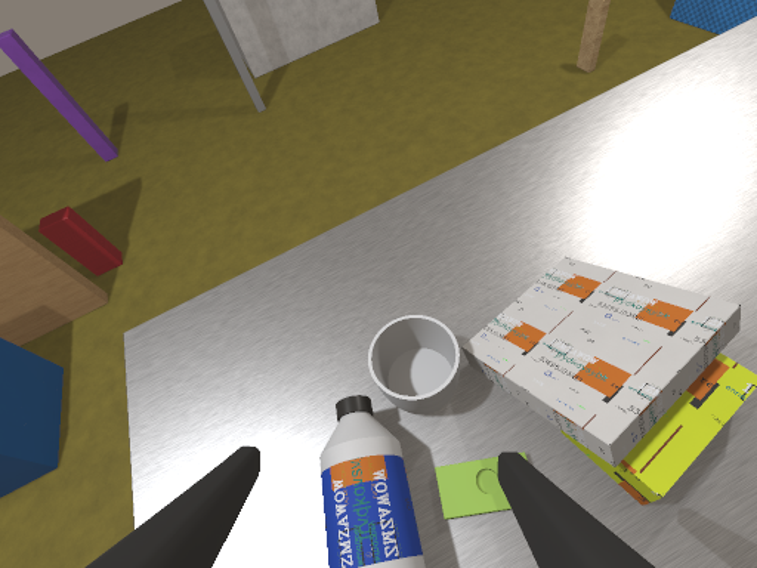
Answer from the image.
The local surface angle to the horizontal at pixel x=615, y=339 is 24 degrees.
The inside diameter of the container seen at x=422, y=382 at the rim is 69 millimeters.
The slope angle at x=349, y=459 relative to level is 3 degrees.
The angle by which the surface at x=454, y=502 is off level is 0 degrees.
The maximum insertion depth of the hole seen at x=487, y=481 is 4 millimeters.
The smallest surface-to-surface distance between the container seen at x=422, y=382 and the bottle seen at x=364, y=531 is 11 millimeters.
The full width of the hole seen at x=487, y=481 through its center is 18 millimeters.
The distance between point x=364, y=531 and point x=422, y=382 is 139 millimeters.
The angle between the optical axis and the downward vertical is 37 degrees.
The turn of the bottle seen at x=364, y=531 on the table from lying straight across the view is 80 degrees.
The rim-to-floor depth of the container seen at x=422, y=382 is 51 millimeters.
